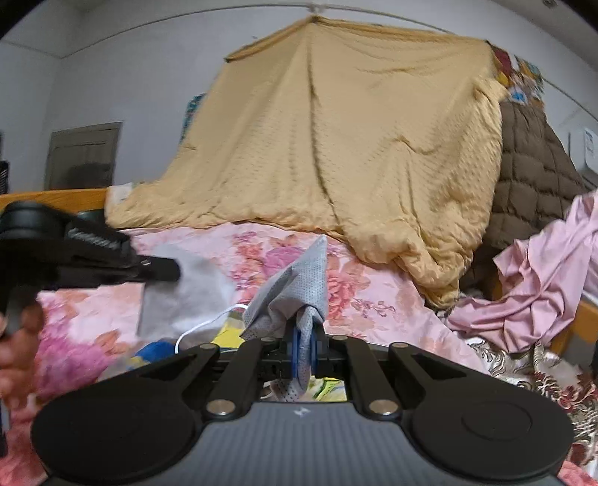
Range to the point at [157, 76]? roughly 1148 millimeters
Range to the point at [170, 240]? roughly 625 millimeters
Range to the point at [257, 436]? roughly 47 millimeters
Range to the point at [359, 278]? roughly 643 millimeters
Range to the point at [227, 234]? roughly 704 millimeters
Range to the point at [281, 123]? roughly 900 millimeters
